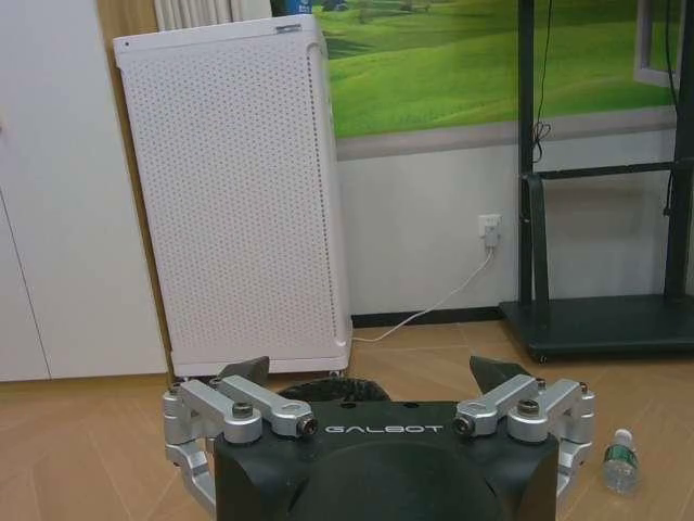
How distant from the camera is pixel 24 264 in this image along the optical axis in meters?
1.28

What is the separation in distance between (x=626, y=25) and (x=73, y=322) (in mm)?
2082

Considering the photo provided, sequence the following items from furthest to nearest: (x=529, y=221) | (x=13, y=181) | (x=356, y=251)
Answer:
(x=356, y=251)
(x=529, y=221)
(x=13, y=181)

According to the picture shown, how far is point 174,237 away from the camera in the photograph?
1.24m

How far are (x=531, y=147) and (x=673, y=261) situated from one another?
661 mm

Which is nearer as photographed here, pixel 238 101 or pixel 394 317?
pixel 238 101

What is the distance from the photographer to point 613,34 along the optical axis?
4.834 feet

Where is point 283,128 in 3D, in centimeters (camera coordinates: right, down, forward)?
(-17.8, -37.5, 115.1)

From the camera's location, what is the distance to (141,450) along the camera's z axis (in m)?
1.08

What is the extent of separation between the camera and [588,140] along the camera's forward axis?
1561 millimetres

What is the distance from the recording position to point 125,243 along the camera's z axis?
1.25 metres

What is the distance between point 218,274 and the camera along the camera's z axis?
1262 mm

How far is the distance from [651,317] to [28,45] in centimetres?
203.3

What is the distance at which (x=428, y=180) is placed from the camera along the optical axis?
1.63 metres

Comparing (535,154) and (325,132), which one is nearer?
(325,132)

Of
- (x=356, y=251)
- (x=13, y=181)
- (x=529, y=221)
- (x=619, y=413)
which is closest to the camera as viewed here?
(x=619, y=413)

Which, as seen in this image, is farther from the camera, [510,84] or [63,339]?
[510,84]

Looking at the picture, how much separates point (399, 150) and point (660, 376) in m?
1.11

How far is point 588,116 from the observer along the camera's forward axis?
1.54 m

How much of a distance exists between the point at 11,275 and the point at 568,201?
191.4cm

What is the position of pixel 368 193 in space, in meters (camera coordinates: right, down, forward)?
(0.073, -0.286, 1.661)

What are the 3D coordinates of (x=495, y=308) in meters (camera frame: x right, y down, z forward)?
(0.590, 0.167, 1.731)

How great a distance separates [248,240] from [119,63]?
1.909ft
